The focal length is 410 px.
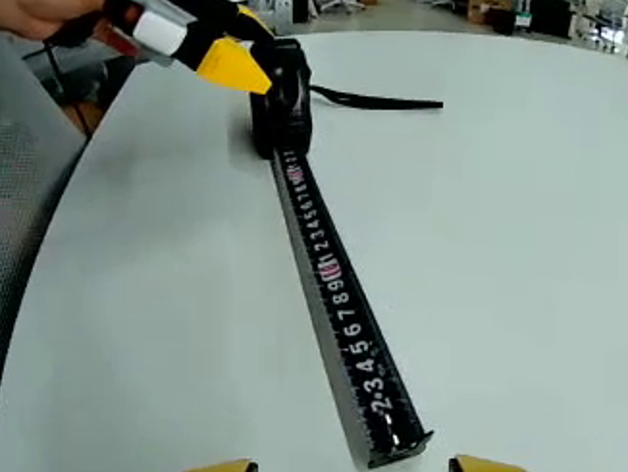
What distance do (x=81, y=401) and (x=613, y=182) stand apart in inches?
16.77

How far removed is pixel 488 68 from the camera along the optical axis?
0.50m

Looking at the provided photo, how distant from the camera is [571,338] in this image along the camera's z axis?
180 millimetres

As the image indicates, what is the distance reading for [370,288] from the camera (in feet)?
0.70

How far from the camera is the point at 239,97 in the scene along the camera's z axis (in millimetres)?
425

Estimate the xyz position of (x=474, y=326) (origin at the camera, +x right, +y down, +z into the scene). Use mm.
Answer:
(81, 45, 191)

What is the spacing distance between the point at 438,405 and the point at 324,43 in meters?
0.56

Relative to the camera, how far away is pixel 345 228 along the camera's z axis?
25.2cm

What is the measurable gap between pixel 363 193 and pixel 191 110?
9.18 inches

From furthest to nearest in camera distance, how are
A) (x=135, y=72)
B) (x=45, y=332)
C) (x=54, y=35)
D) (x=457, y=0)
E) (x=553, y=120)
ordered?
(x=457, y=0), (x=135, y=72), (x=553, y=120), (x=54, y=35), (x=45, y=332)

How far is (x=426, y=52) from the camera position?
0.54 meters

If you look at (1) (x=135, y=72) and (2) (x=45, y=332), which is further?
(1) (x=135, y=72)

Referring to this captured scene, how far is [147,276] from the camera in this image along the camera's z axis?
0.23m

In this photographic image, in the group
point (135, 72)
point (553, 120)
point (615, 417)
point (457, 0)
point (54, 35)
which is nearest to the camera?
point (615, 417)

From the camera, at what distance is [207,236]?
0.827ft

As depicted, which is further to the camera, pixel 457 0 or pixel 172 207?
pixel 457 0

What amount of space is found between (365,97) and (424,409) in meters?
0.31

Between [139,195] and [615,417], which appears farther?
[139,195]

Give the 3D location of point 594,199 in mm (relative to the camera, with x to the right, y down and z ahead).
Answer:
(224, -34, 271)

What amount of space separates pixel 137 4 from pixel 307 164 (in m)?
0.16

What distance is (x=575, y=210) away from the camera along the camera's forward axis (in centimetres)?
26.1

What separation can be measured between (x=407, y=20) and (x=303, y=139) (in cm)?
416.8

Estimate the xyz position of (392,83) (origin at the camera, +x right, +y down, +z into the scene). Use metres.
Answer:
(0.086, -0.177, 0.441)
